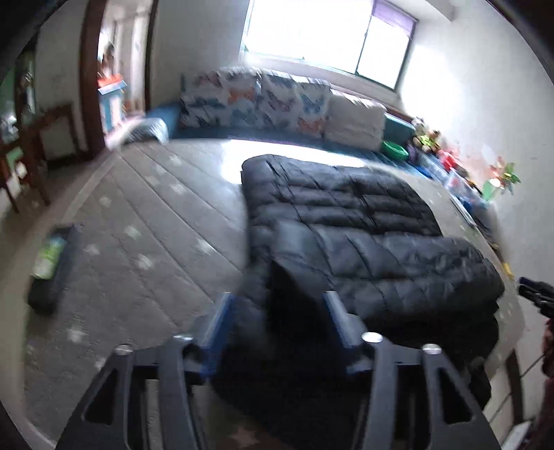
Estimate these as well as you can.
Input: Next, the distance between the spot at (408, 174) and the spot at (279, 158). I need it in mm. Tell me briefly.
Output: As the crow flies, the spot at (408, 174) to the spot at (279, 158) is 522 millimetres.
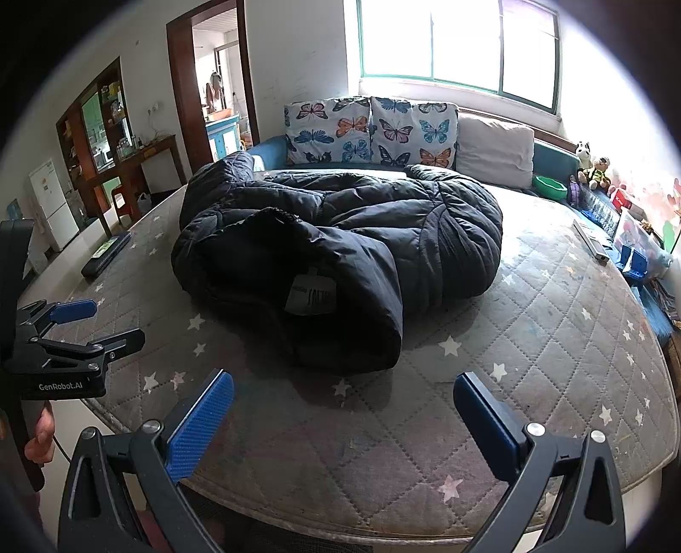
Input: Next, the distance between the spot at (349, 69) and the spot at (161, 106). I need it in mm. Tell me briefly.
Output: As the crow flies, the spot at (349, 69) to the spot at (161, 106) is 1786 millimetres.
